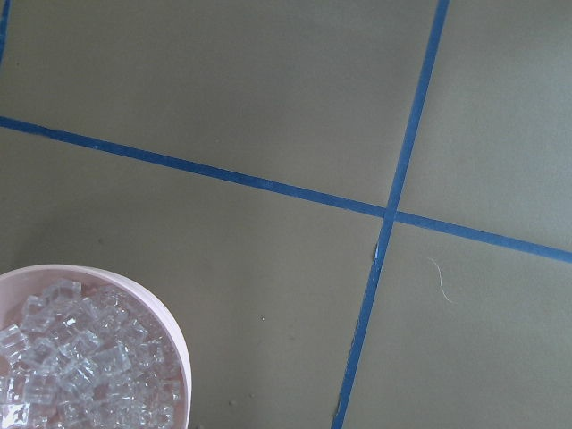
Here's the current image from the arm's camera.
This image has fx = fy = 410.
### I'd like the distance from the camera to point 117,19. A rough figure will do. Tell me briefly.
From where the picture was taken, point 117,19 is about 40 cm away.

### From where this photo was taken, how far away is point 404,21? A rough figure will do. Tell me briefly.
Relative to the camera, point 404,21 sits at a depth of 39 cm.

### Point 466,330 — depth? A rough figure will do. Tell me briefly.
In this image, the depth of point 466,330 is roughly 40 cm.

